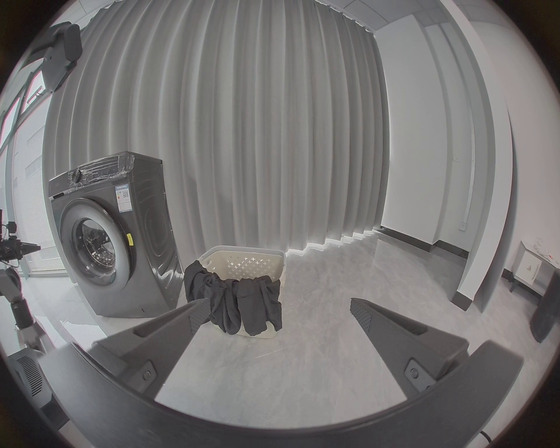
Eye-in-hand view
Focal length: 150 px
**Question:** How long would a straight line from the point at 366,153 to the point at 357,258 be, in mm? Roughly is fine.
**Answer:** Taking depth into account, the point at 366,153 and the point at 357,258 are 1071 mm apart.

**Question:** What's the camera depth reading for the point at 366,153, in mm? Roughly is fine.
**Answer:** Relative to the camera, the point at 366,153 sits at a depth of 1372 mm.

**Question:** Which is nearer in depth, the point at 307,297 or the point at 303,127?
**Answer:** When the point at 307,297 and the point at 303,127 are compared by distance to the camera, the closer is the point at 307,297.

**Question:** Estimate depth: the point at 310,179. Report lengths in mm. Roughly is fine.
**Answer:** The point at 310,179 sits 1197 mm from the camera.

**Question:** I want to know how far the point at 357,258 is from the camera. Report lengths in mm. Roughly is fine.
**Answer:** The image puts the point at 357,258 at a depth of 1246 mm.

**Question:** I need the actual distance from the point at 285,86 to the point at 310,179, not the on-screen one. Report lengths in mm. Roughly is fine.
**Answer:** The actual distance between the point at 285,86 and the point at 310,179 is close to 758 mm.

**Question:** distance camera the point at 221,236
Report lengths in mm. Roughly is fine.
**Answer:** The camera is separated from the point at 221,236 by 1128 mm.

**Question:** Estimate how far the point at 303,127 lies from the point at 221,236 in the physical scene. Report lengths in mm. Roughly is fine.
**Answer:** The actual distance between the point at 221,236 and the point at 303,127 is close to 1057 mm.

